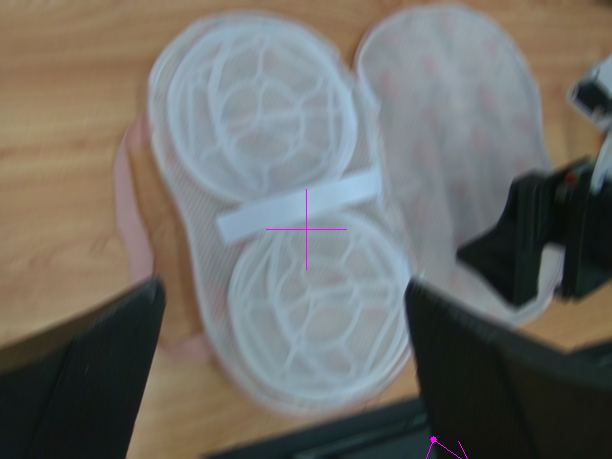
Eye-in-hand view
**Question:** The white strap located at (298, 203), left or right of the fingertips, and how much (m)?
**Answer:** right by 0.010 m

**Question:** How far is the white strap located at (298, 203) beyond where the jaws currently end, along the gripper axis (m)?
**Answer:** 0.158 m

